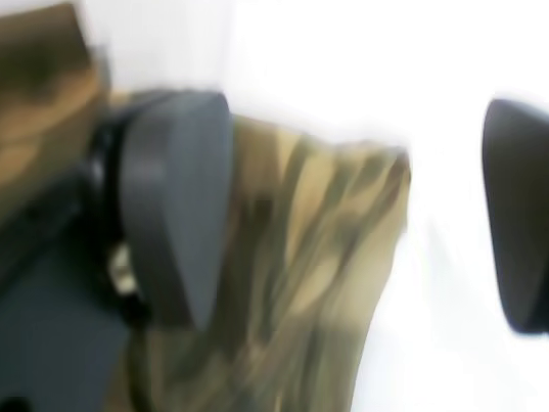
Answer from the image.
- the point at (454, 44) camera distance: 20.3 cm
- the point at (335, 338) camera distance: 20.3 cm
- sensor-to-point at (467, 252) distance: 20.2 cm
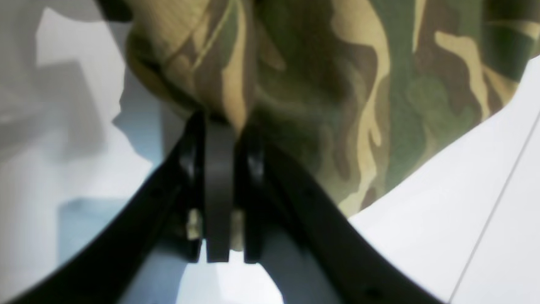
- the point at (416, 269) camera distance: 21.1 cm
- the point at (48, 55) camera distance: 16.1 cm
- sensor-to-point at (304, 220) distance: 7.4 cm
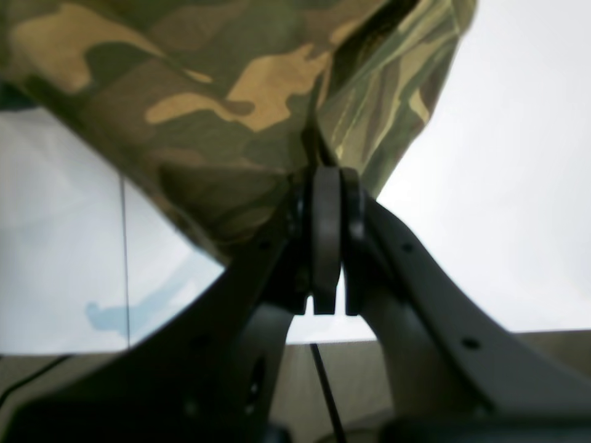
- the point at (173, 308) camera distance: 19.6 cm
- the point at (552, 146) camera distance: 20.4 cm
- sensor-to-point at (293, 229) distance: 9.1 cm
